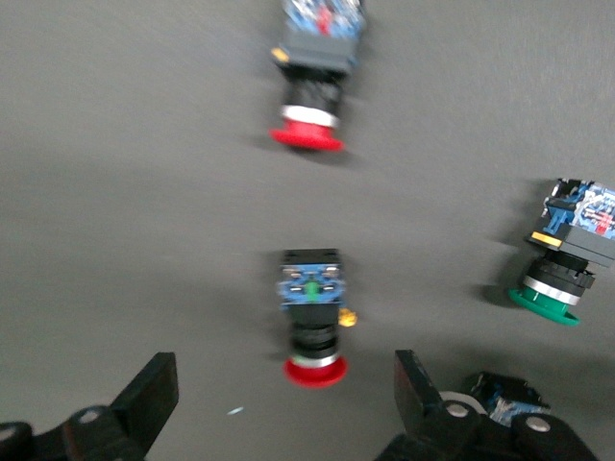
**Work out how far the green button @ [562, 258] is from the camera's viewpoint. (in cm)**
20.6 cm

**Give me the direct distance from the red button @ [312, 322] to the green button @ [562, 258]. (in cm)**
14.4 cm

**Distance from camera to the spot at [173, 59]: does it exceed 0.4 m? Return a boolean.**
False

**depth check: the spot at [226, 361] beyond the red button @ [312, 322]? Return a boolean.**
True

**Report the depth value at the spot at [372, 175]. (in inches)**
8.6 in

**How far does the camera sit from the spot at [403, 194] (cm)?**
22.0 cm

